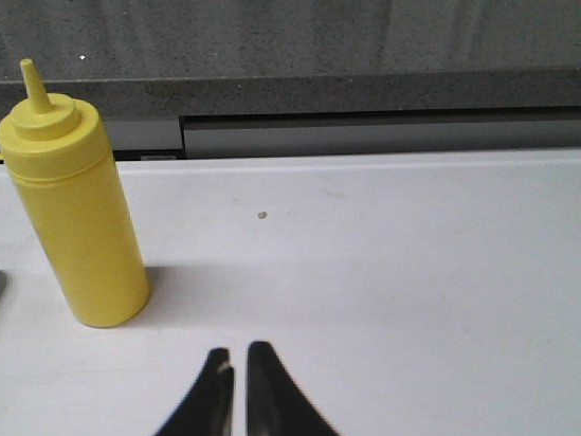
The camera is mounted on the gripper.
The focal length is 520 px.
Does the bottle at pixel (53, 140) sit on the left-hand side of the gripper in this picture? Return JSON. -> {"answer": true}
Could you estimate how far the bottle at pixel (53, 140) is from the camera, in centimetres? Return JSON. -> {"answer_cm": 29}
What is the up/down distance the TCP must travel in the tool frame to align with the bottle at pixel (53, 140), in centimetres? Return JSON. Count down as positive. -> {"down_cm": -2}
